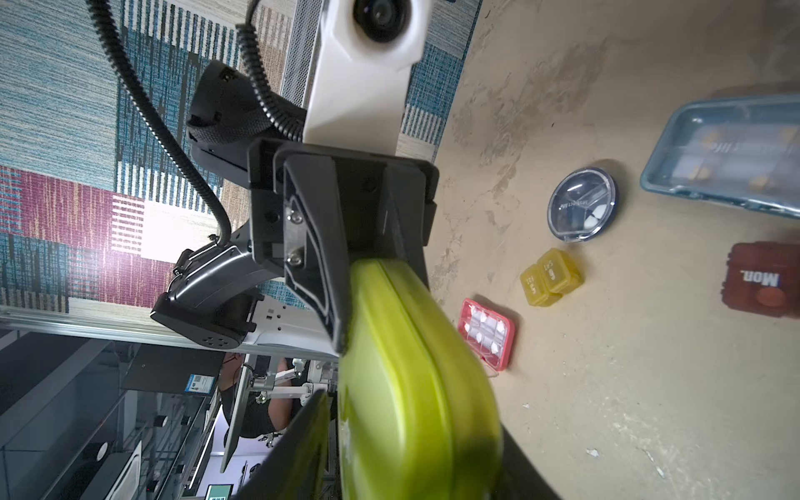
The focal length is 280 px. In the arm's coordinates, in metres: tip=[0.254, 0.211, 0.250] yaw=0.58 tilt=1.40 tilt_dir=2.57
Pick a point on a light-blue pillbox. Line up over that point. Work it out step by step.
Light-blue pillbox: at (727, 151)
Where the gripper would land: (770, 442)
Gap right in the picture ≈ 0.078 m (as if seen from straight overhead; perspective puts the point's pixel left of the landing spot)
Gap up in the picture ≈ 0.155 m
Picture right, in the arm's axes = (cos(yaw), sin(yaw)) = (cos(0.58), sin(0.58)) = (0.836, 0.548)
Picture up, in the arm's axes = (-sin(yaw), cos(yaw)) = (-0.548, 0.836)
Move = gap right * picture right + gap up * picture up = 0.078 * (0.836, 0.548) + 0.155 * (-0.548, 0.836) = (-0.020, 0.172) m
Goal = tip + move = (0.254, 0.211) + (-0.020, 0.172) = (0.234, 0.383) m
Distance to move = sqrt((-0.020)^2 + 0.172^2) = 0.173 m
Lined up to begin with (within 0.02 m)? 0.173 >= 0.02, so no
